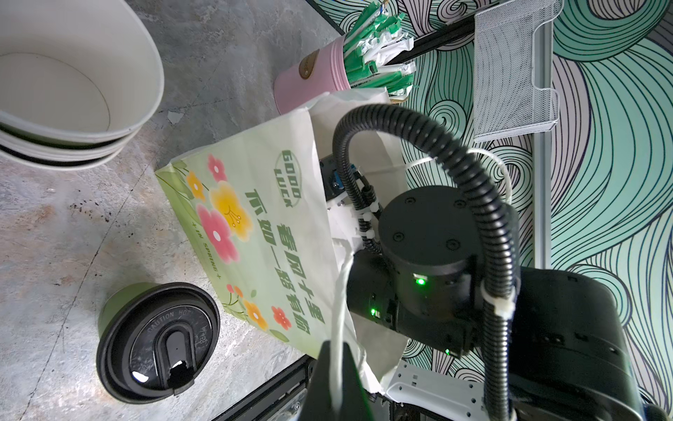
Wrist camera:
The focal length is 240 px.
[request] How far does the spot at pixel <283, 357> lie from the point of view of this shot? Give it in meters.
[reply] It's 0.440 meters away.
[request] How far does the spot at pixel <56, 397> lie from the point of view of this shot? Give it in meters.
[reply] It's 0.225 meters away.
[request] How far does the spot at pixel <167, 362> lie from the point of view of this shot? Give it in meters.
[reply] It's 0.193 meters away.
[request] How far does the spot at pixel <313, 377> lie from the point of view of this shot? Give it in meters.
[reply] It's 0.073 meters away.
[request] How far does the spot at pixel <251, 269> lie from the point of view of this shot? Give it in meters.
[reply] It's 0.216 meters away.
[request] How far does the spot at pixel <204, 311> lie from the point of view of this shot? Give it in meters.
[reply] It's 0.217 meters away.
